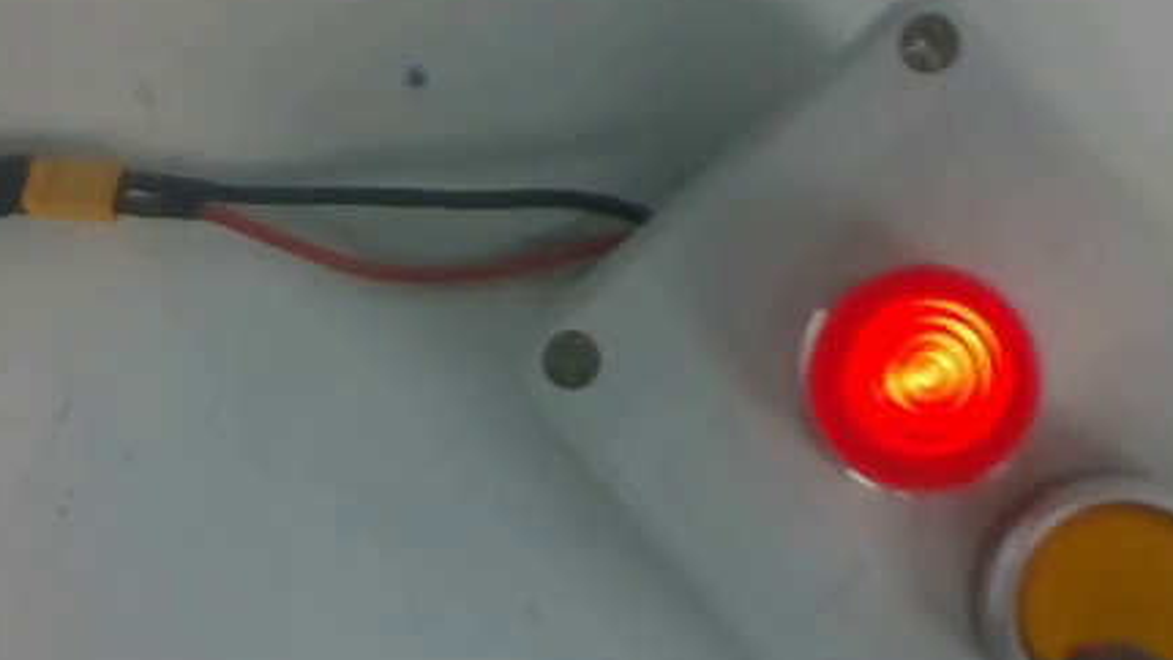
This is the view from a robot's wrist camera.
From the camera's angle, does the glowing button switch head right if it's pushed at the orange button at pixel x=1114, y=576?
yes

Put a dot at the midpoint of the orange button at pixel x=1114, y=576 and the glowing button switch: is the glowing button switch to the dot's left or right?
left

